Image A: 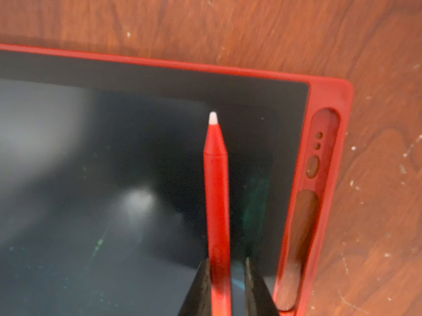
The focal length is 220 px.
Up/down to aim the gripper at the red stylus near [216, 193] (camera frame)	up
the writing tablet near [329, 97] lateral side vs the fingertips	right
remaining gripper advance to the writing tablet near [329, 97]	1.5 centimeters
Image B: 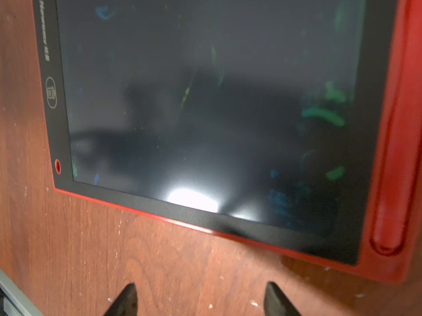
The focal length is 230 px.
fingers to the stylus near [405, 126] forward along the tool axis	1.1 centimeters
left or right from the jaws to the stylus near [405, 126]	right
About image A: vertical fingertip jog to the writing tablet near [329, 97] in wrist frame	6.8 centimeters up
